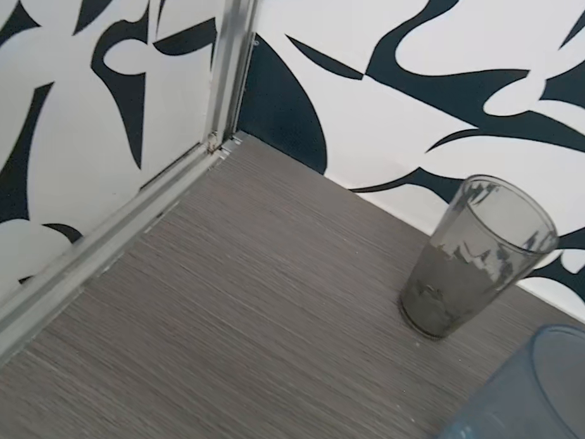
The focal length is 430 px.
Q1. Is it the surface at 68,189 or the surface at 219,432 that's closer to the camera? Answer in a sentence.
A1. The surface at 219,432 is in front.

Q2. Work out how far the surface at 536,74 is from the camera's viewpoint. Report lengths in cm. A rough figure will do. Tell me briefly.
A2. About 44 cm from the camera.

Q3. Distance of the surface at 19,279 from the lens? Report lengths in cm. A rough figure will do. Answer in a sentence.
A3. Its depth is about 38 cm.

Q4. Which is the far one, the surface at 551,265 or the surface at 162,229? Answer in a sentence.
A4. It would be the surface at 551,265.

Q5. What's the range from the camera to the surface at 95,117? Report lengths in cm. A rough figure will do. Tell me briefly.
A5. 38 cm.

